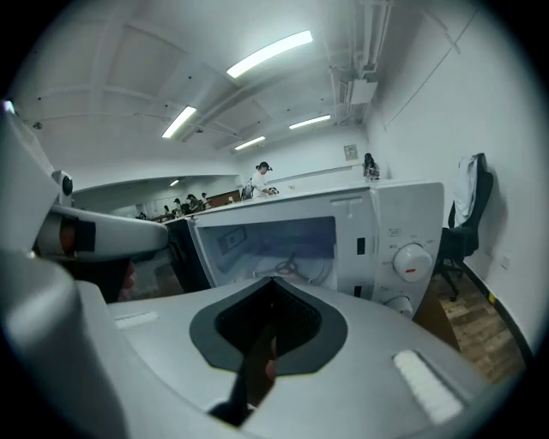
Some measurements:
Which object has the greater depth, point (x=312, y=164) or point (x=232, y=184)? point (x=232, y=184)
Depth check: which is nearer the camera, point (x=242, y=213) or point (x=282, y=174)? point (x=242, y=213)
between point (x=334, y=154) and point (x=262, y=147) which is further from camera point (x=262, y=147)
Find the depth of point (x=243, y=150). approx. 557 cm
In three-dimensional space, how far apart are point (x=232, y=184) and point (x=243, y=150)? approx. 170 cm
